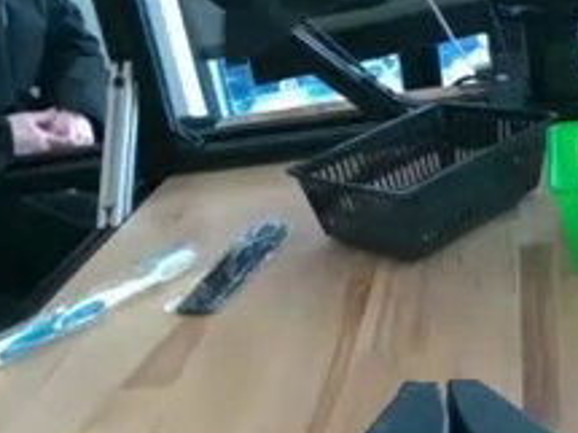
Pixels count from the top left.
What is the direct line distance between the black basket at pixel (431, 181) and the point at (501, 73)?

Looks like 12.3 inches.

How far away does the black basket at pixel (431, 181) sit from the point where this was shot?

About 21.1 inches.

What's the z-distance of the point at (533, 57) from the camera?

It's 28.0 inches away.

farther from camera: the point at (501, 73) or the point at (229, 383)?

The point at (501, 73) is more distant.

What depth does the camera see the point at (200, 181) at?

It's about 31.5 inches away.

which one closer to camera, the point at (557, 383) or the point at (221, 184)?

It looks like the point at (557, 383) is nearer.

distance camera the point at (549, 73)

It's 27.9 inches away.

